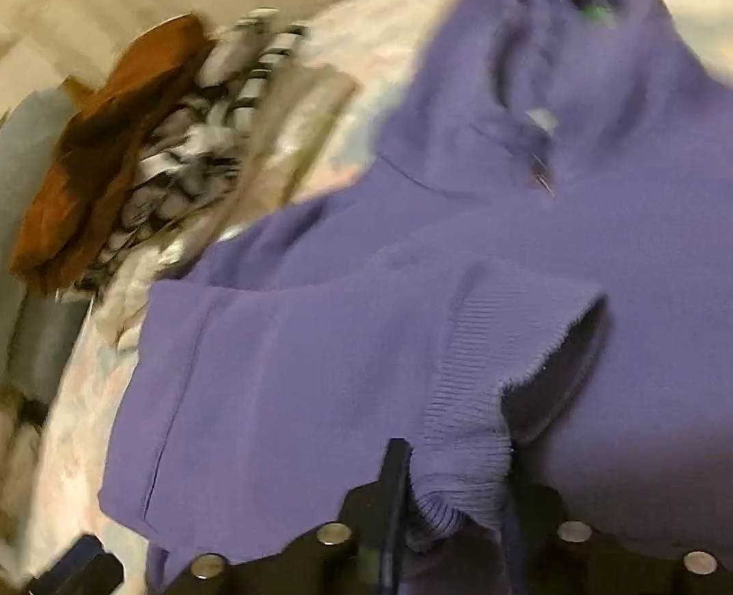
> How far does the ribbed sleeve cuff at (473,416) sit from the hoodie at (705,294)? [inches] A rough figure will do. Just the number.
4
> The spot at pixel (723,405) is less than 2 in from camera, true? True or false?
false
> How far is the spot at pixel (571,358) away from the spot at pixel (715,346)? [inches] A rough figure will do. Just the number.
2
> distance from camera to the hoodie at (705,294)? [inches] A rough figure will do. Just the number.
5
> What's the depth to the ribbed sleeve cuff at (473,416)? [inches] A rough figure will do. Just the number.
5
